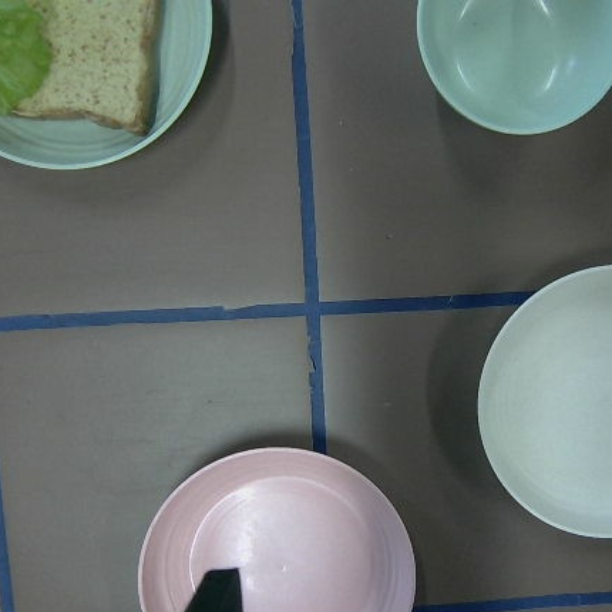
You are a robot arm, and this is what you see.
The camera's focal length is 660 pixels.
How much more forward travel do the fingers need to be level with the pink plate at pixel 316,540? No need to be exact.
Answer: 34 centimeters more.
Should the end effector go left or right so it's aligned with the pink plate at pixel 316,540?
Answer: Left, I think.
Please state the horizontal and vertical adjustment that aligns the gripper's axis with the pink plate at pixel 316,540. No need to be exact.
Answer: Move the gripper 7 centimeters to the left and 13 centimeters down.
